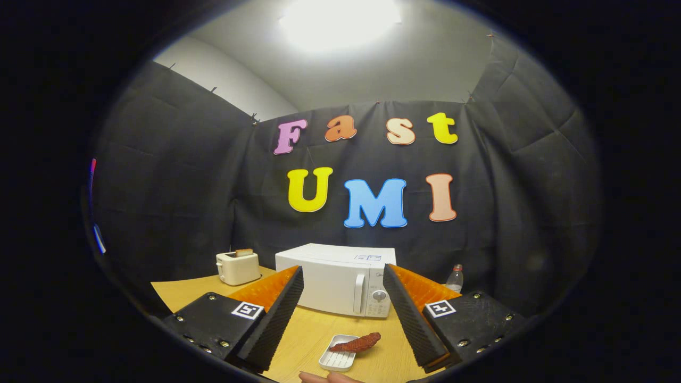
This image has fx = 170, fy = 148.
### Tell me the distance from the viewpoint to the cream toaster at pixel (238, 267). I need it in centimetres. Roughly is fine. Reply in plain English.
The distance from the camera to the cream toaster at pixel (238, 267) is 62 cm.

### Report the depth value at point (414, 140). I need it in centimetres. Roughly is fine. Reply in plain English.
Relative to the camera, point (414, 140) sits at a depth of 96 cm.

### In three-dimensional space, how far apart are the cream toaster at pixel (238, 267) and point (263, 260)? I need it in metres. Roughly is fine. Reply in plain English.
The estimated distance from point (263, 260) to the cream toaster at pixel (238, 267) is 0.43 m.

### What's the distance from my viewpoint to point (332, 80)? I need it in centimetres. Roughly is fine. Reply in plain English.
Relative to the camera, point (332, 80) sits at a depth of 177 cm.

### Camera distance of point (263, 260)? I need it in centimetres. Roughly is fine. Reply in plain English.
In camera coordinates, point (263, 260) has a depth of 102 cm.

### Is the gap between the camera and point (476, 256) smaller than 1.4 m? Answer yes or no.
Yes

